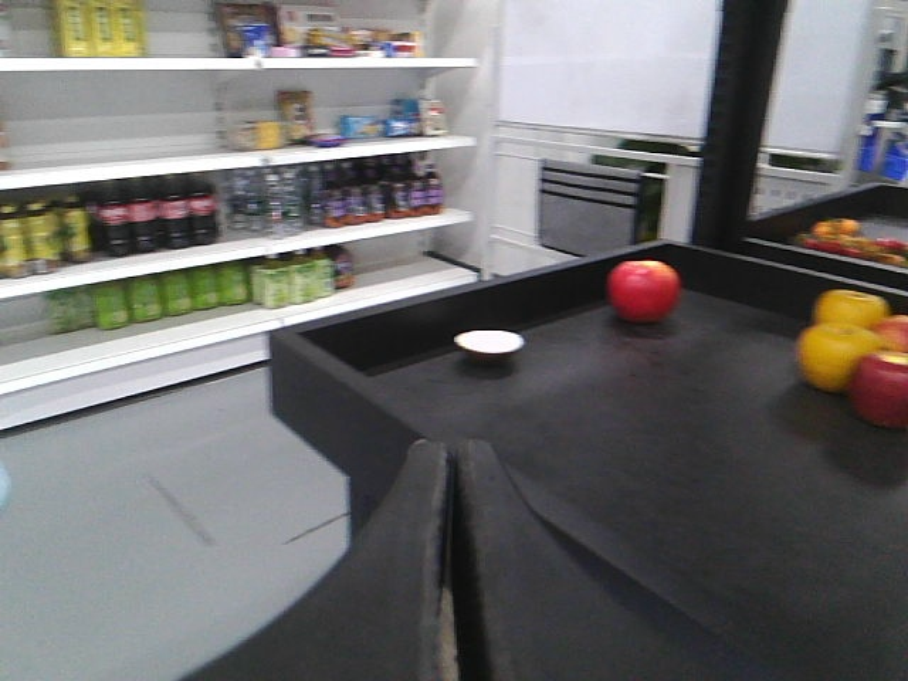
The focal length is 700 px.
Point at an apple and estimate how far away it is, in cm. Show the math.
Pixel: (646, 291)
Endpoints: (607, 291), (680, 291)
Apparent span = 680 - 607 = 73 px
Real span ≈ 10.0 cm
Depth = focal length × real span / apparent span = 700 × 10.0 / 73 = 95.9 cm
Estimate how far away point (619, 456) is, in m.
0.690
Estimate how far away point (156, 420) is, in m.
2.165
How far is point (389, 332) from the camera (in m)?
0.868
